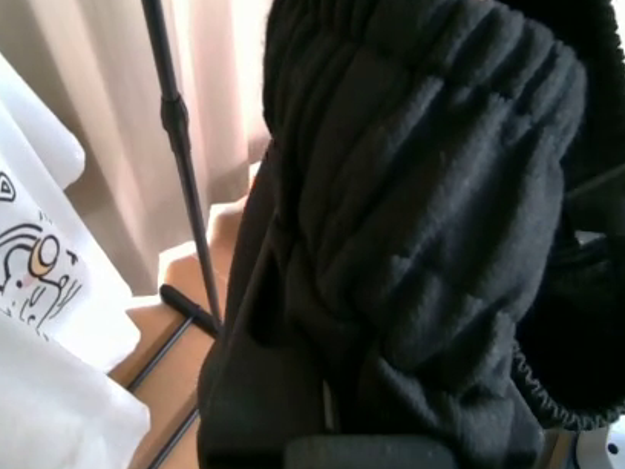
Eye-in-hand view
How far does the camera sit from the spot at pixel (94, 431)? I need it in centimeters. 69 centimeters or so.
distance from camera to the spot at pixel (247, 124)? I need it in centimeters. The depth is 130 centimeters.
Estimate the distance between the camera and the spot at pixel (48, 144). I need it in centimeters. It's 64 centimeters away.
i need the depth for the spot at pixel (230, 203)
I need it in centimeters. Maybe 148 centimeters.
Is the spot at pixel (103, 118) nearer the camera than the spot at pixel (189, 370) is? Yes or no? yes
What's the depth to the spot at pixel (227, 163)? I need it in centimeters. About 132 centimeters from the camera.
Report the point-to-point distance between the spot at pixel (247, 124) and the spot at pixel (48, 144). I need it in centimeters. I get 70 centimeters.
